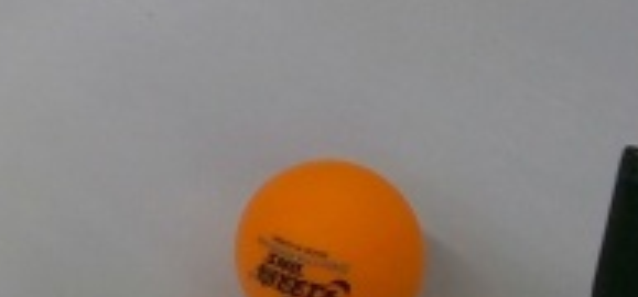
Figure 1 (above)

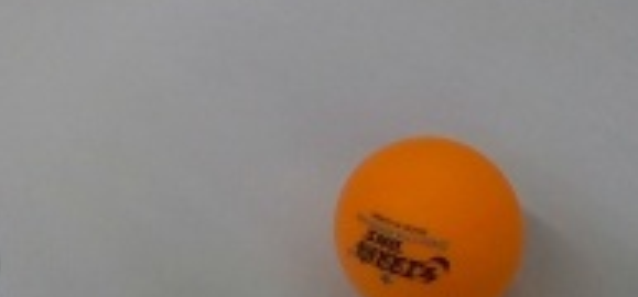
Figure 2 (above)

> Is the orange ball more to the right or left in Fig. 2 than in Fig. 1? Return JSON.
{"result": "right"}
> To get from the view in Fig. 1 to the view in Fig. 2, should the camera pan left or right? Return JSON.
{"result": "left"}
